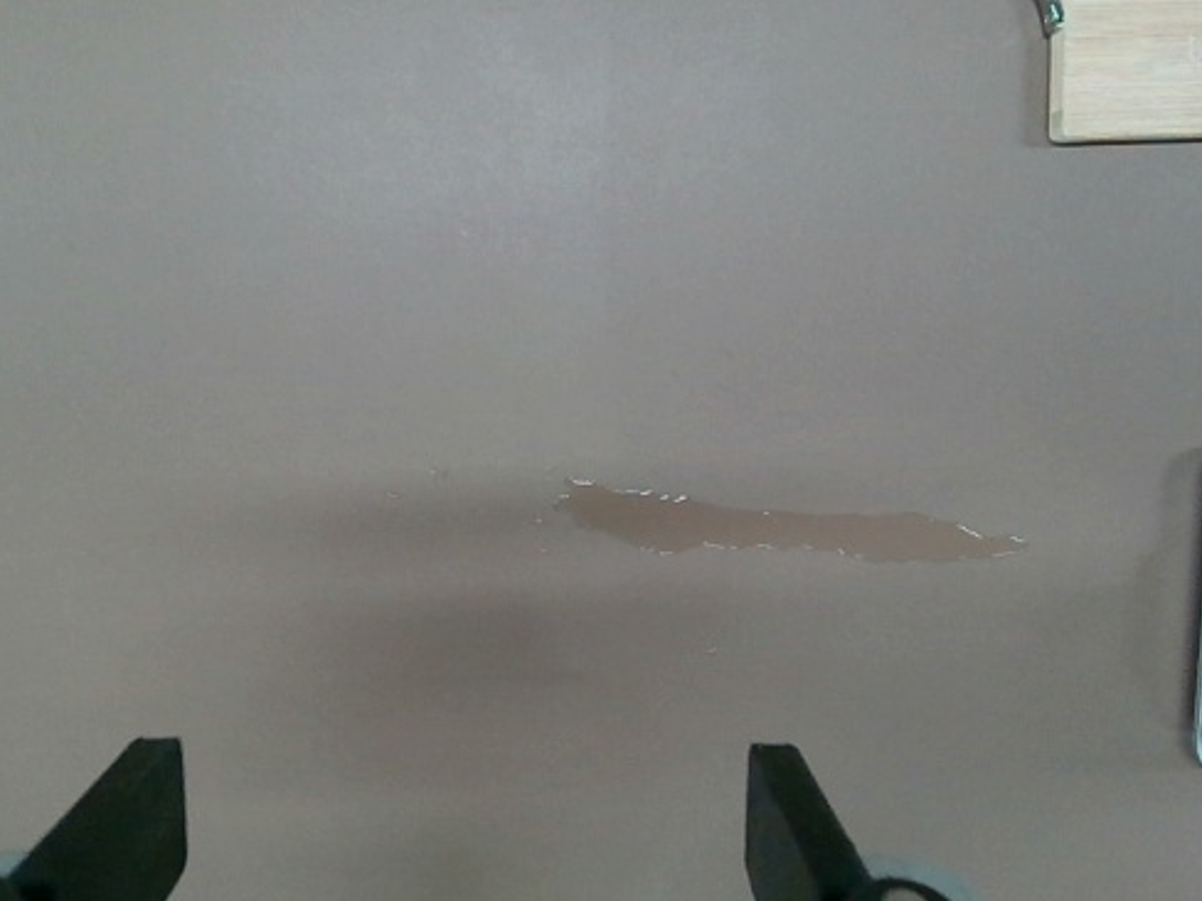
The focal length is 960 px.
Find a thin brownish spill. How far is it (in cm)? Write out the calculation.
Location: (651, 518)
Edge pixels: (564, 511), (1003, 554)
Size in the image = sqrt((1003 - 564)^2 + (554 - 511)^2) = 441 px
True size ≈ 26.7 cm
Distance = focal length * true size / size in the image = 960 * 26.7 / 441 = 58.1 cm
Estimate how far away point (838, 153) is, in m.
0.547
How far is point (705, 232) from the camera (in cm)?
55.4
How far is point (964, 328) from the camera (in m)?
0.558
